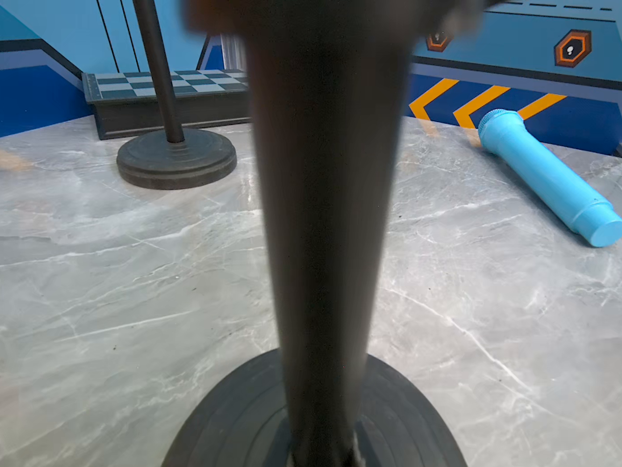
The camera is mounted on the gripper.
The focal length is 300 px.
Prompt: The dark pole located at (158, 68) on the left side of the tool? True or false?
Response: True.

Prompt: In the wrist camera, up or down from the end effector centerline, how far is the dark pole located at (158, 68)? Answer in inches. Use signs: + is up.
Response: 4.4

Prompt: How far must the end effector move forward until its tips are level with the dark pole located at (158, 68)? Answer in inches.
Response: 9.7

